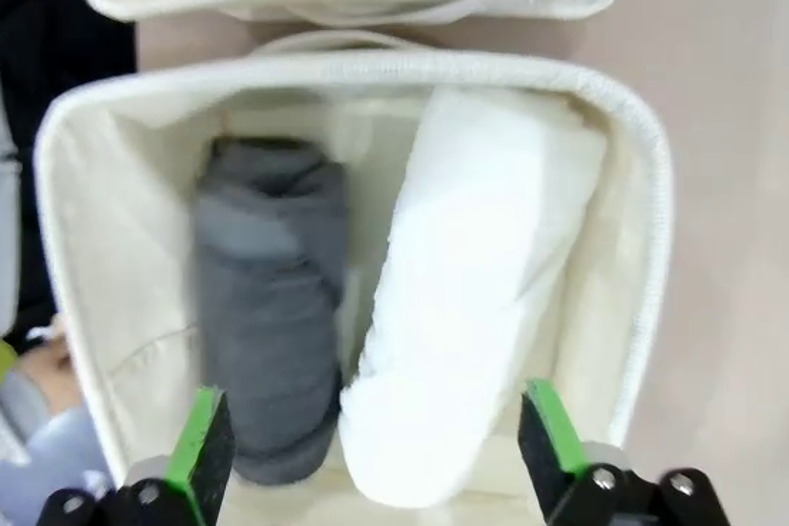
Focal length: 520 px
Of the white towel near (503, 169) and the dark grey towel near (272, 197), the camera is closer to the white towel.
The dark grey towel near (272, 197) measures 0.07 metres across.
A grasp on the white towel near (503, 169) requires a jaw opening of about 0.07 metres.
